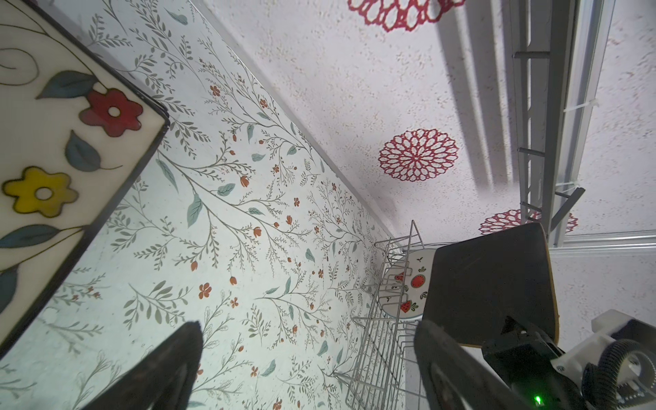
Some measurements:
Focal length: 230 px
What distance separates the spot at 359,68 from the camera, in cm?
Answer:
40.6 cm
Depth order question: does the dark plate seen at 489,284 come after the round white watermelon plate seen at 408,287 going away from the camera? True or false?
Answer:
false
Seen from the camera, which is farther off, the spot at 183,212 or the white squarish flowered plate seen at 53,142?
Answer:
the spot at 183,212
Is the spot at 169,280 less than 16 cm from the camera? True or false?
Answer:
false
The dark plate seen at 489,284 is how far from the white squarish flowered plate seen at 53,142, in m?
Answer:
0.558 m
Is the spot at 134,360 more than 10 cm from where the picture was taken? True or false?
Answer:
true
